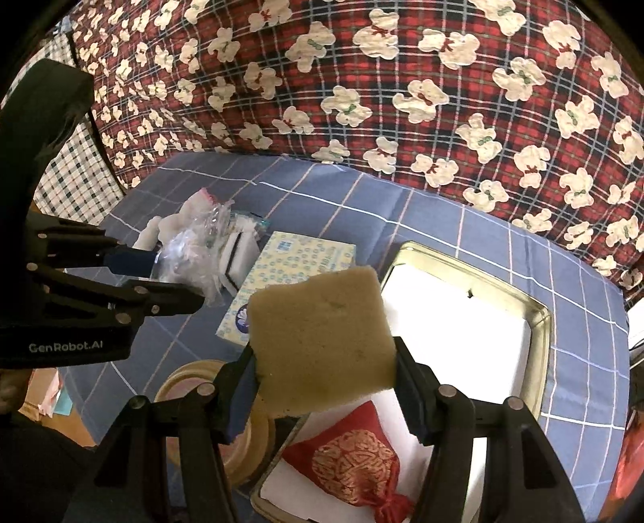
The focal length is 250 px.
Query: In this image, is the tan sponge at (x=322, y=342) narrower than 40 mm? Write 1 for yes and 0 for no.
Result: 0
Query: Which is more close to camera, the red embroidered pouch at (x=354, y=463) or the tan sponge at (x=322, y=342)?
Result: The tan sponge.
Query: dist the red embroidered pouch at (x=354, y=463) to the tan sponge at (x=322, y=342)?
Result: 111 mm.
